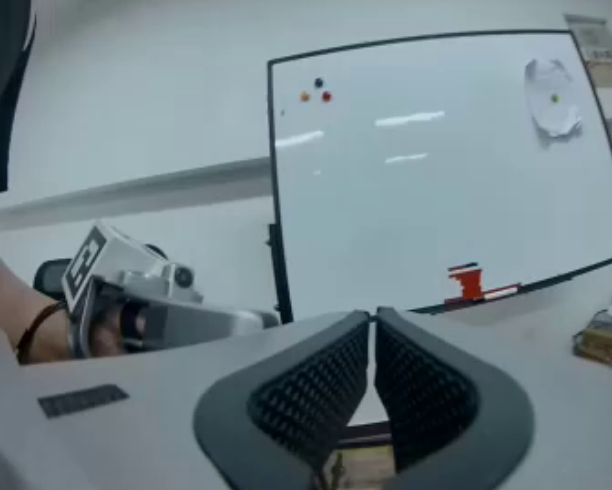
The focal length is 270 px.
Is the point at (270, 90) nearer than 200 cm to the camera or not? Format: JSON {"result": true}
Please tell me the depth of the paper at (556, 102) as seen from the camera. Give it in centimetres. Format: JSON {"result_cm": 59.3}
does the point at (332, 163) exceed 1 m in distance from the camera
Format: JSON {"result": false}
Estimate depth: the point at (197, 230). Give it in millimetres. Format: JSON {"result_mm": 1359}
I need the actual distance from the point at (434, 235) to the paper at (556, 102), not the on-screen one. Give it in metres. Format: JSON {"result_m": 0.660}
